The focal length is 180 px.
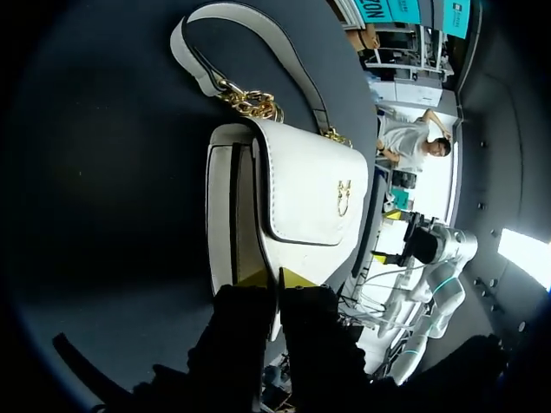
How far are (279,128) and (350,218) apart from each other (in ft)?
0.390

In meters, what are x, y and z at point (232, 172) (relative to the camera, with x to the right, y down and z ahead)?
(-0.023, -0.018, 0.095)

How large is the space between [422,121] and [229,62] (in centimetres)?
187.8

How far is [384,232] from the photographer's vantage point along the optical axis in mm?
4248

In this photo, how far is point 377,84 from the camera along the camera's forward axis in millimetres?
2885

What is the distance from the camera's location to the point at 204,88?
84 mm

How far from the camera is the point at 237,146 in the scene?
9.1 centimetres

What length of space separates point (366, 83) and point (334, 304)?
0.598m

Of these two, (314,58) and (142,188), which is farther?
(314,58)

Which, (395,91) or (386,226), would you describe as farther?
(386,226)

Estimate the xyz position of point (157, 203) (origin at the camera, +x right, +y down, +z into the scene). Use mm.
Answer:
(-62, -1, 83)

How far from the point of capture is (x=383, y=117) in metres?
1.351

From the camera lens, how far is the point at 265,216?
0.084 m

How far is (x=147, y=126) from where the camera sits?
68 millimetres

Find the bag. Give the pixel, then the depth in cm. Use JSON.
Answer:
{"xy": [302, 198], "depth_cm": 10.1}

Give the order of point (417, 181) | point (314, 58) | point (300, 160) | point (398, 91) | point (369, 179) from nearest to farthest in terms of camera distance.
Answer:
point (300, 160) → point (314, 58) → point (369, 179) → point (398, 91) → point (417, 181)

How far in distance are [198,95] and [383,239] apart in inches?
204.74

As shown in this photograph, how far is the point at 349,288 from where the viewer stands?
465.6 centimetres
